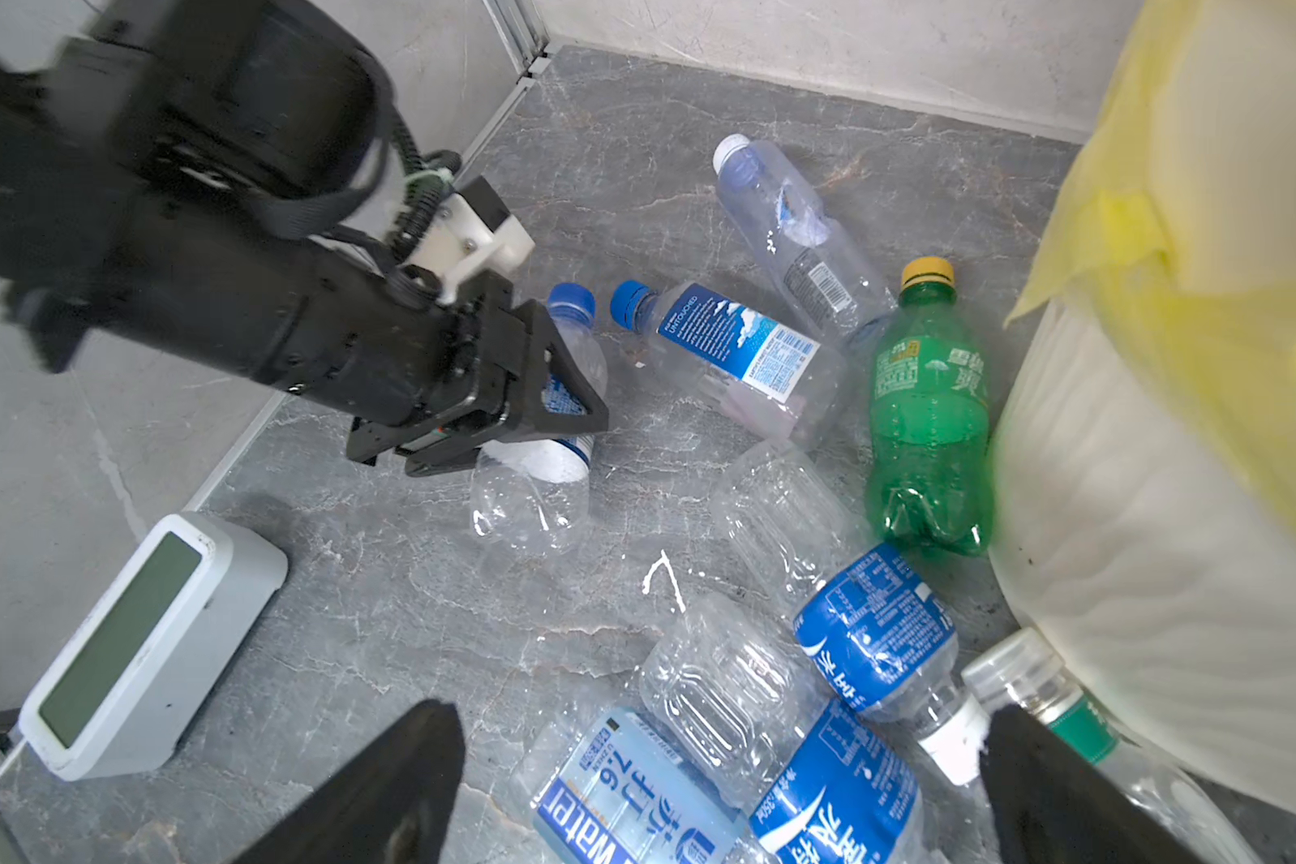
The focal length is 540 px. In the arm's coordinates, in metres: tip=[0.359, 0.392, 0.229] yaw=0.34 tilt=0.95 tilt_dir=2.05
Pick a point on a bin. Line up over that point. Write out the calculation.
Bin: at (1173, 619)
Going straight down, the gripper lands at: (785, 715)
Gap right in the picture ≈ 0.111 m
Gap up in the picture ≈ 0.022 m
Picture right, in the arm's axes = (cos(yaw), sin(yaw)) = (cos(0.34), sin(0.34)) = (0.943, 0.333)
Picture up, in the arm's axes = (-sin(yaw), cos(yaw)) = (-0.333, 0.943)
Move = gap right × picture right + gap up × picture up = 0.111 × (0.943, 0.333) + 0.022 × (-0.333, 0.943) = (0.097, 0.058) m
Goal = tip + move = (0.359, 0.392) + (0.097, 0.058) = (0.456, 0.450) m
Length of the move = √(0.097² + 0.058²) = 0.113 m
Already lined up (within 0.02 m)? 0.113 ≥ 0.02, so no
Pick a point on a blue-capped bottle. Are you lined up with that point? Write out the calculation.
Blue-capped bottle: at (529, 499)
Going straight down, the gripper lands at: (785, 715)
Gap right in the picture ≈ -0.167 m
Gap up in the picture ≈ 0.121 m
Picture right, in the arm's axes = (cos(yaw), sin(yaw)) = (cos(0.34), sin(0.34)) = (0.943, 0.333)
Picture up, in the arm's axes = (-sin(yaw), cos(yaw)) = (-0.333, 0.943)
Move = gap right × picture right + gap up × picture up = -0.167 × (0.943, 0.333) + 0.121 × (-0.333, 0.943) = (-0.198, 0.058) m
Goal = tip + move = (0.359, 0.392) + (-0.198, 0.058) = (0.161, 0.450) m
Length of the move = √((-0.198)² + 0.058²) = 0.206 m
Lined up (within 0.02 m)? 0.206 ≥ 0.02, so no
